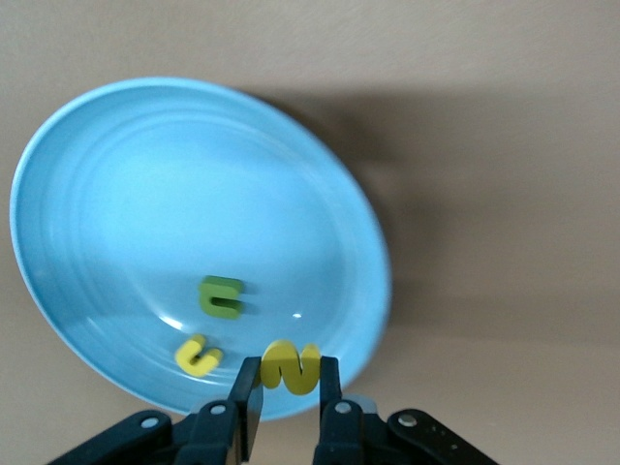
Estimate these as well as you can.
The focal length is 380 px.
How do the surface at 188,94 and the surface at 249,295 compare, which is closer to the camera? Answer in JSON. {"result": "surface at 188,94"}
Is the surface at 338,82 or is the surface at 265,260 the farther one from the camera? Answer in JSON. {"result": "surface at 265,260"}
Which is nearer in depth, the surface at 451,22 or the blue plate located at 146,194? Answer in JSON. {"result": "surface at 451,22"}
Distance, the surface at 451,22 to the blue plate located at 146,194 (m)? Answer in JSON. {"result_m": 0.165}
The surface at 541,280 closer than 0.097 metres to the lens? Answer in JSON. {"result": false}
